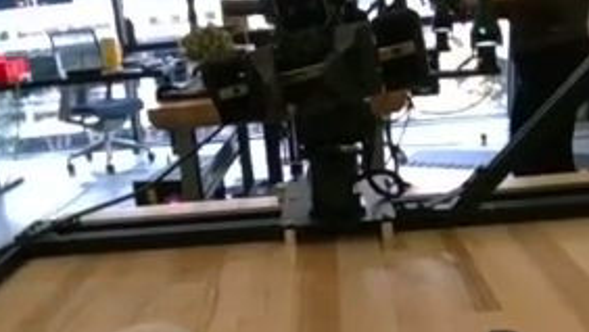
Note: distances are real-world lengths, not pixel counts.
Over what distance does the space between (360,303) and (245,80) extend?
0.718 ft

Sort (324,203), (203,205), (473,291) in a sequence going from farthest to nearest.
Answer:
(203,205)
(324,203)
(473,291)

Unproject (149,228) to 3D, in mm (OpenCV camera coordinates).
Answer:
(-173, 76, 801)

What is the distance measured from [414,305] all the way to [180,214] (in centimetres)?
37.5

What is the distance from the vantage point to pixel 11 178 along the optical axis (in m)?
4.670

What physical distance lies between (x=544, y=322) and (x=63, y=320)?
411 mm

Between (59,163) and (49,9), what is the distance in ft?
3.307

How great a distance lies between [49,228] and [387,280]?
1.427 feet

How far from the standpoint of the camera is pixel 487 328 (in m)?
0.514

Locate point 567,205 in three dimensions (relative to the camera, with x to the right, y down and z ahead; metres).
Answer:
(0.302, 0.046, 0.755)

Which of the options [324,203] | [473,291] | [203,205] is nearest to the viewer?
[473,291]

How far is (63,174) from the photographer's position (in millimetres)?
4713

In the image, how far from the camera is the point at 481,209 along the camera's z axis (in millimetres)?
762

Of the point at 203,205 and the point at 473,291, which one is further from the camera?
the point at 203,205

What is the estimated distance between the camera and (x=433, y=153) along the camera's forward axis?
3499 millimetres

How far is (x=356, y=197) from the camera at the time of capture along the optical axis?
0.768m

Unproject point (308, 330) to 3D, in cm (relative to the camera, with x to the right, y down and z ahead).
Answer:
(1.1, 13.4, 53.6)

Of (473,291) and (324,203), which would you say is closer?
(473,291)

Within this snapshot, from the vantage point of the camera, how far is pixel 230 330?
1.798 feet

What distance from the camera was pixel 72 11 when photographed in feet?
14.525

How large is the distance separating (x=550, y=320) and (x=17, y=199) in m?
4.362

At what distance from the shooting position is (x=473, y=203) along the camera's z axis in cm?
76.6
